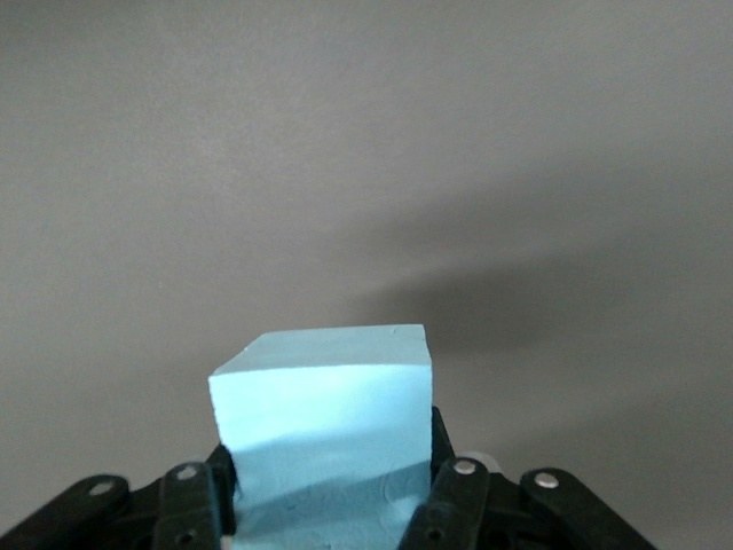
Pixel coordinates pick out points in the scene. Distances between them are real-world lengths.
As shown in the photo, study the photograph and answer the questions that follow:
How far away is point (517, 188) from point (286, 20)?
180 mm

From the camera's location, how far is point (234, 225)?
302 mm

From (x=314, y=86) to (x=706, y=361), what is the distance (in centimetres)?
33.5

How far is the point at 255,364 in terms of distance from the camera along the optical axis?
13.0 centimetres

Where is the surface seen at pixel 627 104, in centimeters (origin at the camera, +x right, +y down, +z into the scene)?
(16.3, -11.1, 27.9)

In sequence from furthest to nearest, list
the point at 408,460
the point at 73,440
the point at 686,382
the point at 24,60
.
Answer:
the point at 73,440 → the point at 686,382 → the point at 24,60 → the point at 408,460

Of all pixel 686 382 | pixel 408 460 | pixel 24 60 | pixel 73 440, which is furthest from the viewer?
pixel 73 440

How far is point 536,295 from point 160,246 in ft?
0.865

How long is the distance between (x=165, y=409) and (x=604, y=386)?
1.079ft

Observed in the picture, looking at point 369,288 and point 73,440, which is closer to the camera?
point 369,288

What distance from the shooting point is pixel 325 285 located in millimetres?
311

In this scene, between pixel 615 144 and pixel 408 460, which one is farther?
pixel 615 144

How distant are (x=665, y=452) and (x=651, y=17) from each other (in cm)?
30.4

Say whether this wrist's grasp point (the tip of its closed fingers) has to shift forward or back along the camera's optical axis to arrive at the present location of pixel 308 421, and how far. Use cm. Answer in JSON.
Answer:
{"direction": "back", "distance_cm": 4.1}

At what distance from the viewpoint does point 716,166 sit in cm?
28.7

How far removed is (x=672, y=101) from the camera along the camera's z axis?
27.8 cm

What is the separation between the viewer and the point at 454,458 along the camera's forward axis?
0.120 m

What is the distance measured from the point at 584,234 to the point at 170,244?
284 mm

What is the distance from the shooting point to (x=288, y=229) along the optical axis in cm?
30.2

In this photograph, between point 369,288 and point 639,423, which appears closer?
point 369,288

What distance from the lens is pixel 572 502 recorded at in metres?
0.099

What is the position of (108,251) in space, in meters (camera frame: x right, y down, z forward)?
(-0.183, -0.020, 0.308)

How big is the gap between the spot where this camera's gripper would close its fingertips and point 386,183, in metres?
0.182

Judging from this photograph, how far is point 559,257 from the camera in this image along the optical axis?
0.303 meters

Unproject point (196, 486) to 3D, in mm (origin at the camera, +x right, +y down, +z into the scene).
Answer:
(-43, 51, 109)

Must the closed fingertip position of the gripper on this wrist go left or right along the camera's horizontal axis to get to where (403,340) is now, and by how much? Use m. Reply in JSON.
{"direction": "right", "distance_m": 0.021}

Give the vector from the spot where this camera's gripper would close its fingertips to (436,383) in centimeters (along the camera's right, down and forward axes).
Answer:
(5.9, 1.4, 16.2)
